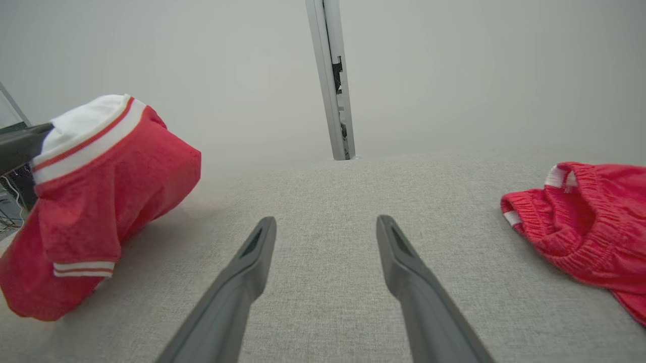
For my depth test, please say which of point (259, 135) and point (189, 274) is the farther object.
point (259, 135)
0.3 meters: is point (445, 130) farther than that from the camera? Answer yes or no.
yes
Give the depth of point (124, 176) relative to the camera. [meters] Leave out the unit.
0.194
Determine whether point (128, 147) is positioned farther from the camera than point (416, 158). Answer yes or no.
no
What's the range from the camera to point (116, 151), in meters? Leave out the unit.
0.183
